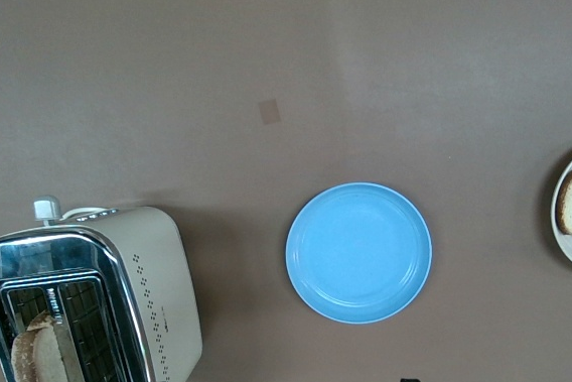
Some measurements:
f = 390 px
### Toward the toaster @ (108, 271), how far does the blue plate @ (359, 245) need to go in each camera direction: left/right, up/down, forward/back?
left: 26.5 cm / down: 2.3 cm / back: 16.4 cm

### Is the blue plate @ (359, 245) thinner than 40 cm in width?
yes

